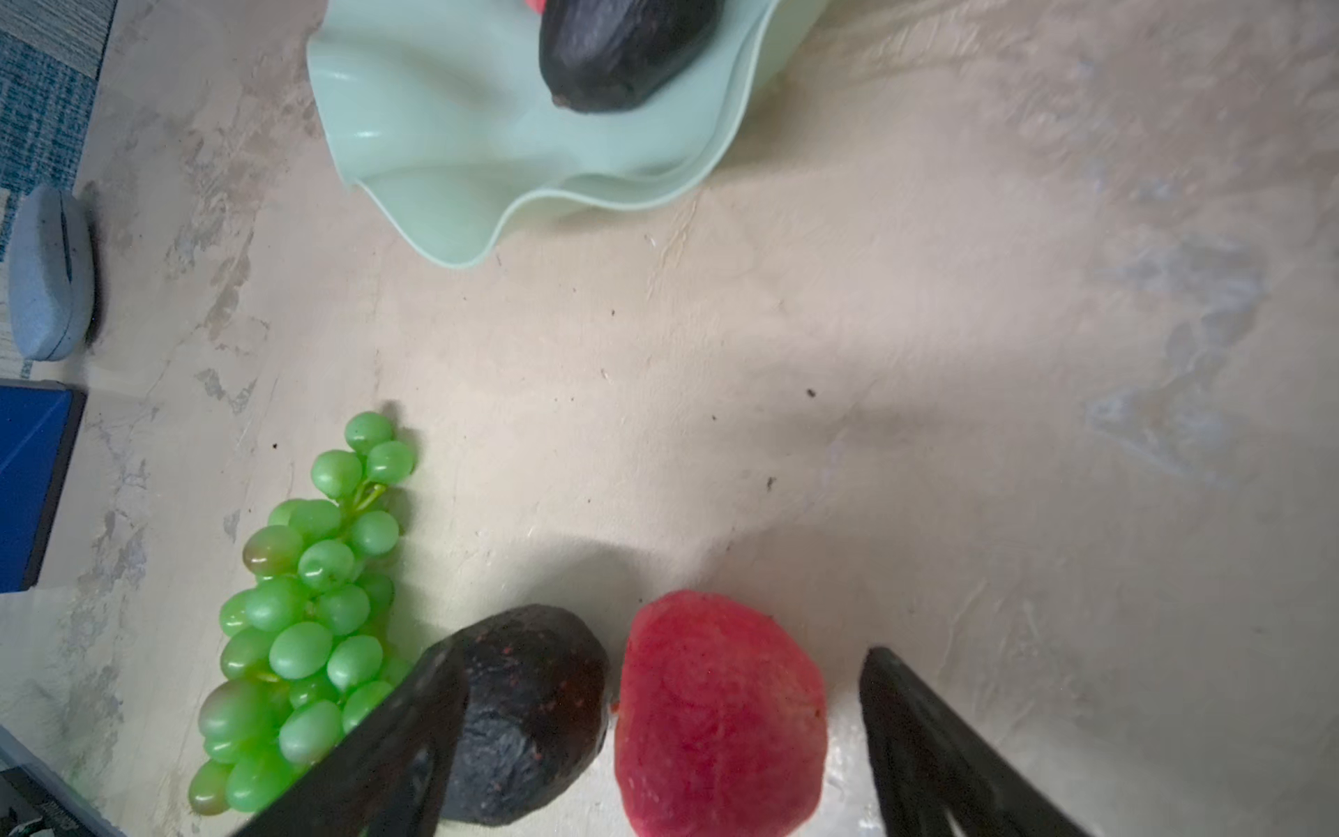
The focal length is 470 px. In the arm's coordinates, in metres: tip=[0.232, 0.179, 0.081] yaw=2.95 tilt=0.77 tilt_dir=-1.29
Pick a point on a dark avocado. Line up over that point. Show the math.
Dark avocado: pixel (623, 51)
Where the gripper would land: (692, 653)
Error right in the picture ~ -0.024 m
Error up in the picture ~ 0.177 m
Picture right, in the arm's axes = (cos(yaw), sin(yaw)) = (cos(2.95), sin(2.95)) = (-0.982, 0.190)
Picture up, in the arm's axes = (-sin(yaw), cos(yaw)) = (-0.190, -0.982)
Move = error right * picture right + error up * picture up = -0.024 * (-0.982, 0.190) + 0.177 * (-0.190, -0.982) = (-0.010, -0.178) m
Goal = tip + move = (0.232, 0.179) + (-0.010, -0.178) = (0.222, 0.001) m
Distance to move = sqrt((-0.010)**2 + (-0.178)**2) = 0.178 m
Lined up to begin with (within 0.02 m)? 0.178 >= 0.02, so no
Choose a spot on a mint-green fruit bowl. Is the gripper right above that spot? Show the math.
Mint-green fruit bowl: pixel (434, 145)
Where the gripper would land: (692, 653)
Error right in the picture ~ -0.115 m
Error up in the picture ~ 0.175 m
Picture right, in the arm's axes = (cos(yaw), sin(yaw)) = (cos(2.95), sin(2.95)) = (-0.982, 0.190)
Picture up, in the arm's axes = (-sin(yaw), cos(yaw)) = (-0.190, -0.982)
Move = error right * picture right + error up * picture up = -0.115 * (-0.982, 0.190) + 0.175 * (-0.190, -0.982) = (0.080, -0.194) m
Goal = tip + move = (0.232, 0.179) + (0.080, -0.194) = (0.312, -0.015) m
Distance to move = sqrt(0.080**2 + (-0.194)**2) = 0.210 m
Lined up (within 0.02 m)? 0.210 >= 0.02, so no
